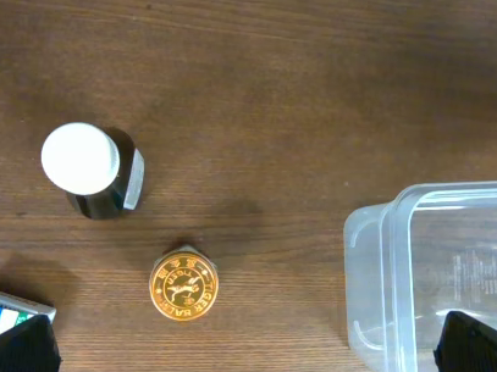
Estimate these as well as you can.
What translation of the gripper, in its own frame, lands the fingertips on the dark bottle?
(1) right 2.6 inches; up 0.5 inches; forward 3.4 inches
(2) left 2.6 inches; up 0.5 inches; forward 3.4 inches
(2) left 2.6 inches; up 0.5 inches; forward 3.4 inches
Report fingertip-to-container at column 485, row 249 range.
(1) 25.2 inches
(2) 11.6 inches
(2) 11.6 inches
